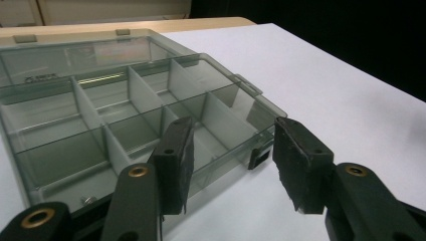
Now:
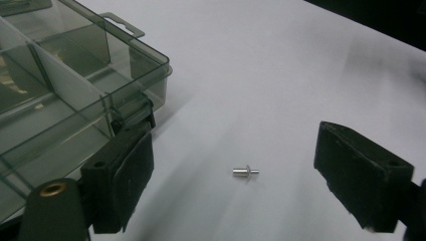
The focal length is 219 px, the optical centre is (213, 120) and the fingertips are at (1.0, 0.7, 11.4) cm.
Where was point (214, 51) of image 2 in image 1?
[298, 108]
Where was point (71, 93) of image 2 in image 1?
[221, 126]
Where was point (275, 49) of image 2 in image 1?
[346, 113]
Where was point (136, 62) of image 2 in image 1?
[256, 111]
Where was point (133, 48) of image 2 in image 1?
[257, 101]
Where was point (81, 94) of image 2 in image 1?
[232, 128]
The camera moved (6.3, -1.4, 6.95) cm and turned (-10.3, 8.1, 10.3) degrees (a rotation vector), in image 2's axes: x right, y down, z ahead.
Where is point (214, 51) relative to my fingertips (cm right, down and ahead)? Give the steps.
Same point in image 1: (298, 108)
Lens distortion: small
Corrected for the turn = (298, 108) rotated by (10.3, -8.1, -10.3) degrees = (259, 57)
Parallax in x = 259 - 214 = 45 px
Pixels from centre = 259 - 213 = 46 px
Depth = (focal length * move right - pixels from centre * move ahead) / parallax = (219 * 6.3 - 46 * 6.95) / 45 = (1379.7 - 319.7) / 45 = 1060 / 45 = 23.6 cm
Right of the camera = (x - centre x) * depth / focal length = (214 - 213) * 23.6 / 219 = 0.1 cm
Down from the camera = (y - centre y) * depth / focal length = (51 - 120) * 23.6 / 219 = -7.4 cm
Offset = (right, down, depth) - fingertips = (0.1, -7.4, 23.6) - (1.0, 0.7, 11.4) = (-0.9, -8.1, 12.2) cm
Is that point where the fingertips would close? no
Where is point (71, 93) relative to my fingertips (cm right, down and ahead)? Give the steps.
Same point in image 1: (221, 126)
Lens distortion: small
Corrected for the turn = (221, 126) rotated by (10.3, -8.1, -10.3) degrees = (187, 88)
Parallax in x = 187 - 71 = 116 px
Pixels from centre = 187 - 213 = -26 px
Depth = (focal length * move right - pixels from centre * move ahead) / parallax = (219 * 6.3 - (-26) * 6.95) / 116 = (1379.7 - (-180.7)) / 116 = 1560.4 / 116 = 13.5 cm
Right of the camera = (x - centre x) * depth / focal length = (71 - 213) * 13.5 / 219 = -8.8 cm
Down from the camera = (y - centre y) * depth / focal length = (93 - 120) * 13.5 / 219 = -1.7 cm
Offset = (right, down, depth) - fingertips = (-8.8, -1.7, 13.5) - (1.0, 0.7, 11.4) = (-9.8, -2.4, 2.1) cm
Is that point where the fingertips would close? no
